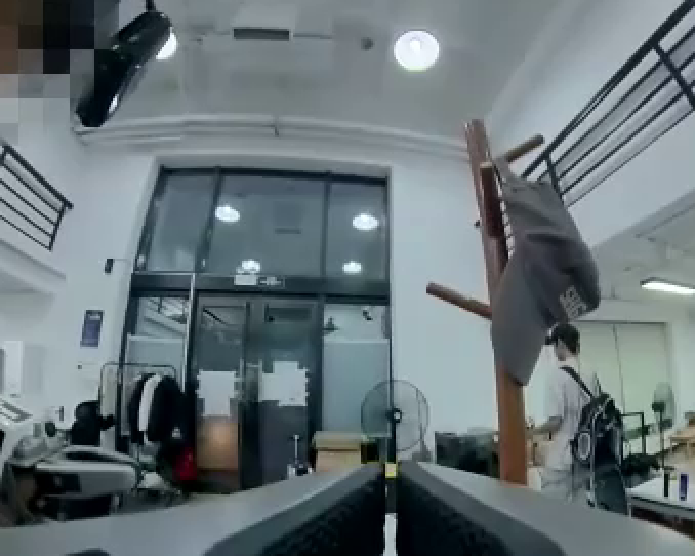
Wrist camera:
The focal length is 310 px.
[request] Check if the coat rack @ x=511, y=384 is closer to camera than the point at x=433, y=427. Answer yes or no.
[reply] yes
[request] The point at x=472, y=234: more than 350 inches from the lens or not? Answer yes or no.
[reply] no
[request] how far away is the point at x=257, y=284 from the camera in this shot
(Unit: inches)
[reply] 158.7 inches
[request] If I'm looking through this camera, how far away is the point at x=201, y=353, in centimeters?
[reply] 373.1 centimeters
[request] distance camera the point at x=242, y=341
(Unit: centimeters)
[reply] 381.4 centimeters
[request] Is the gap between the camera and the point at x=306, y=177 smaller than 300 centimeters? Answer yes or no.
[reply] no
